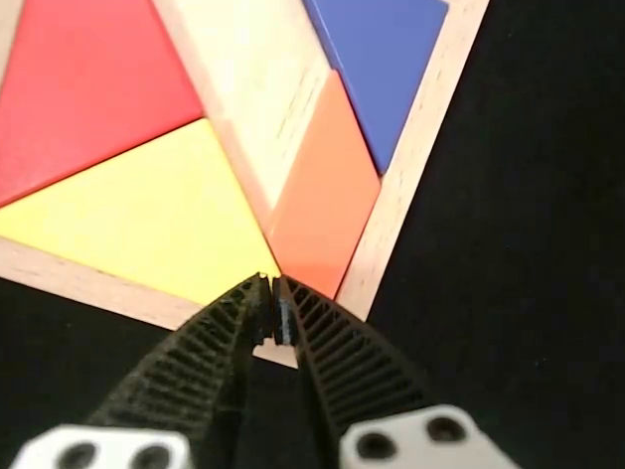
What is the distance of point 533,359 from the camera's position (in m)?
0.15

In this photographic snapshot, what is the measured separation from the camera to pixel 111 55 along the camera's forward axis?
0.405 ft

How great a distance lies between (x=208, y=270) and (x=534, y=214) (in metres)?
0.10

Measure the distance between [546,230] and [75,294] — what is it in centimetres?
14.5

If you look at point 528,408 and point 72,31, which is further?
point 528,408

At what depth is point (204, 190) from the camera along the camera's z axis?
131 mm

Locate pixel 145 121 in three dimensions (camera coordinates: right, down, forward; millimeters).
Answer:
(-47, -32, 126)

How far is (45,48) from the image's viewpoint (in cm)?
12.2

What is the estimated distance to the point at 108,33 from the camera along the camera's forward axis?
0.12 meters

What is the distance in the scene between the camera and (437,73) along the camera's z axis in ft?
0.43

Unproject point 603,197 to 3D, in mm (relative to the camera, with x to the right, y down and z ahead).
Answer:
(92, -12, 144)

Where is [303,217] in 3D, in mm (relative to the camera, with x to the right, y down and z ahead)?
(-3, -5, 134)

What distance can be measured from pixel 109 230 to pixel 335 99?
75 millimetres

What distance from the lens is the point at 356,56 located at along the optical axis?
0.423 feet

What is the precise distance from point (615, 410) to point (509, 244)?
71 millimetres

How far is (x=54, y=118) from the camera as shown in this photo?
0.12 metres

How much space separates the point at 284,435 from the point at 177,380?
7.1 centimetres

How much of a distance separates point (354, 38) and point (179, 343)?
0.310 feet

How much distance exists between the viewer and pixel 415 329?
0.14 metres
